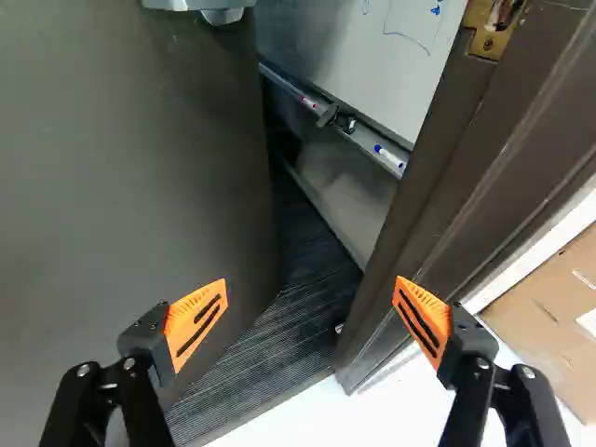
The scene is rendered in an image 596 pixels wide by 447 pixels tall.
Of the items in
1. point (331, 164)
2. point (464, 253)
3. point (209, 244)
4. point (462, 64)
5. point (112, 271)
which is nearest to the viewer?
point (462, 64)

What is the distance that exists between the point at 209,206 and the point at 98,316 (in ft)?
0.941

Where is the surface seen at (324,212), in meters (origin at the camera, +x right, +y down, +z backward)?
(0.108, -0.119, -1.371)

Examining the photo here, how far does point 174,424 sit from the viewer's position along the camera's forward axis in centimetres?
73.3

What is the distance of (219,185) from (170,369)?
0.424 m

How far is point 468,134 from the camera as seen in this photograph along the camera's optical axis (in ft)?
0.590

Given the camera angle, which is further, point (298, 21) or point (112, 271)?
point (298, 21)

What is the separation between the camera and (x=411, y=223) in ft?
0.880

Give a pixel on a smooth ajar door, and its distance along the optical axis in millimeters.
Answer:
[130,168], 335 millimeters

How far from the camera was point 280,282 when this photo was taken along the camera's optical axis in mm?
1026

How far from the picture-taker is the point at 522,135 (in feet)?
0.506

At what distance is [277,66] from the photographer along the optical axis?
121.6cm

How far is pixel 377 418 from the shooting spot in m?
0.756

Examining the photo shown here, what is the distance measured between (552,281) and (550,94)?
2.776ft

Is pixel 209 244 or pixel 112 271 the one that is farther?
pixel 209 244

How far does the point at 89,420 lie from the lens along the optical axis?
0.082 meters

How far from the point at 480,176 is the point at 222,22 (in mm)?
413

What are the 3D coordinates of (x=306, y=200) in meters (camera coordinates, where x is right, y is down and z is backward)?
(-0.002, -0.217, -1.541)
